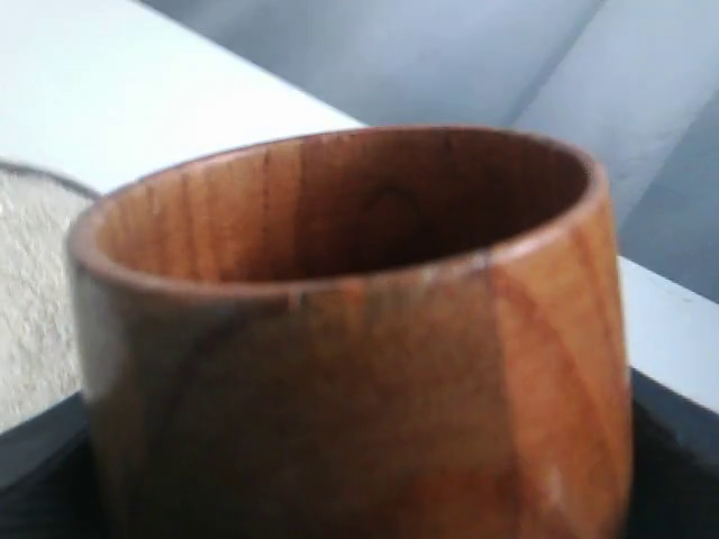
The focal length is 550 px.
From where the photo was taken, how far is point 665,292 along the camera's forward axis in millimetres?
537

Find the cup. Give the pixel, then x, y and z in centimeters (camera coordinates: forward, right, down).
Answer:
[349,338], at (5.6, -0.1, 0.9)

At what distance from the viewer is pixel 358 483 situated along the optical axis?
2.34 inches

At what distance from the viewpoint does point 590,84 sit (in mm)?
616

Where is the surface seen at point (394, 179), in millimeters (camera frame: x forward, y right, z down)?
(117, 8, -14)

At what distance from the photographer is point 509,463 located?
0.063 meters

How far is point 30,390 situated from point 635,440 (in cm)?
31.9

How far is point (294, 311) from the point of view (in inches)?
2.20

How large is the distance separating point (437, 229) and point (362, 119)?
0.664 meters

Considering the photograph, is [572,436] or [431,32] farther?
[431,32]

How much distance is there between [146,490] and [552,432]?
0.049 m

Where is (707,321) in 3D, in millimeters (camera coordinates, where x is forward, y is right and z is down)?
(527, 329, 70)

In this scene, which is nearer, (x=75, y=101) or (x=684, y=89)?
(x=75, y=101)

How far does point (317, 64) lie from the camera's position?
0.749m

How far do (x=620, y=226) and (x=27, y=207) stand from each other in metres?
0.665

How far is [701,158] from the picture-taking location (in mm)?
623

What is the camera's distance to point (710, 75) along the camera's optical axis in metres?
0.562

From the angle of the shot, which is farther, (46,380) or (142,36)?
(142,36)
